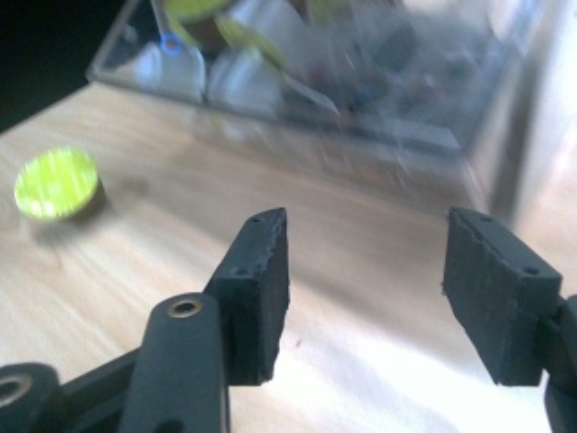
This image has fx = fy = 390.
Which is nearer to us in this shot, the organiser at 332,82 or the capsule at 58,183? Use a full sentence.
Checking the organiser at 332,82 against the capsule at 58,183, the one with less depth is the organiser.
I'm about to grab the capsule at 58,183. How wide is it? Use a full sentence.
The real width of the capsule at 58,183 is roughly 5.4 centimetres.
